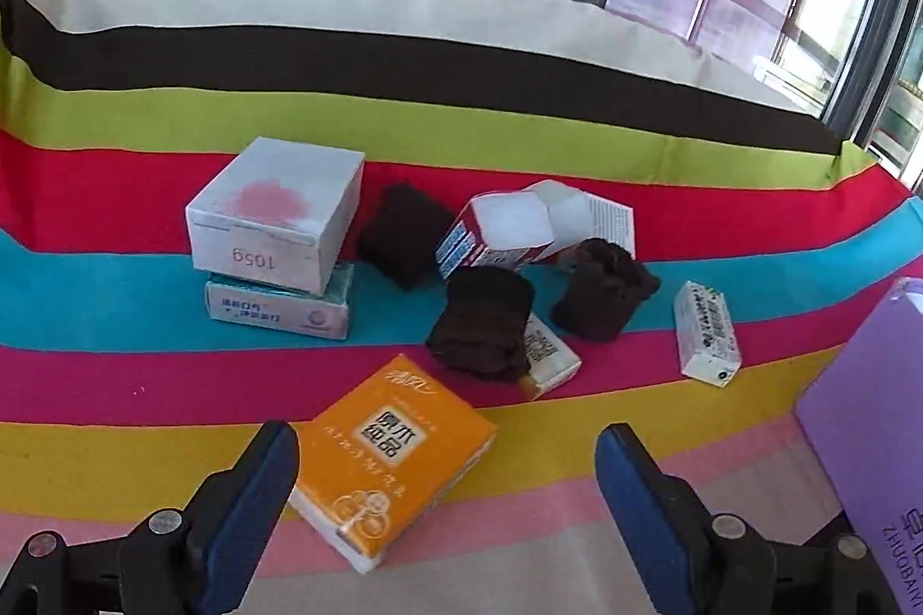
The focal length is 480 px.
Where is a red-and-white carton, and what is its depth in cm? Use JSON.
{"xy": [492, 232], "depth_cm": 21.3}
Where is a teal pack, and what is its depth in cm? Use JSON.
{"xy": [284, 309], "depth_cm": 21.3}
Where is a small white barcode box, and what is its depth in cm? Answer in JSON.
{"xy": [708, 332], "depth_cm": 26.2}
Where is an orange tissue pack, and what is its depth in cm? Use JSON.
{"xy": [395, 455], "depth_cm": 15.8}
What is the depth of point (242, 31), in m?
0.243
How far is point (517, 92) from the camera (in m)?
0.295
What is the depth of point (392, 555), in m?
0.157
